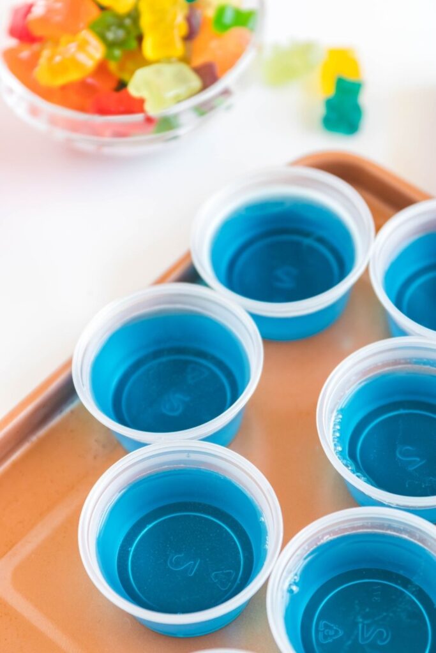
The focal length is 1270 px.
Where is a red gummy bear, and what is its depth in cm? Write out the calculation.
Pixel: (115, 104)
Opposite edges: (89, 104), (143, 104)
Apparent span = 143 − 89 = 54 px
Real span ≈ 1.9 cm
Distance = focal length × real span / apparent span = 1270 × 1.9 / 54 = 44.7 cm
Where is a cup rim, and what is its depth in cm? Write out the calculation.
Pixel: (182, 449)
Opposite edges: (80, 552), (279, 509)
Apparent span = √((279 − 80)² + (552 − 509)²) = 204 px
Real span ≈ 6.0 cm
Distance = focal length × real span / apparent span = 1270 × 6.0 / 204 = 37.4 cm
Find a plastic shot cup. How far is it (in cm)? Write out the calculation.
Pixel: (180, 535)
Opposite edges: (80, 551), (280, 520)
Apparent span = √((280 − 80)² + (551 − 520)²) = 202 px
Real span ≈ 6.2 cm
Distance = focal length × real span / apparent span = 1270 × 6.2 / 202 = 39.0 cm
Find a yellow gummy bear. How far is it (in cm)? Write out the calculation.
Pixel: (69, 58)
Opposite edges: (35, 77), (101, 41)
Apparent span = √((101 − 35)² + (77 − 41)²) = 75 px
Real span ≈ 2.6 cm
Distance = focal length × real span / apparent span = 1270 × 2.6 / 75 = 44.0 cm
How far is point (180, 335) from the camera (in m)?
0.429
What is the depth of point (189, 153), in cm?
48.0
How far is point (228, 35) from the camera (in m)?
0.459
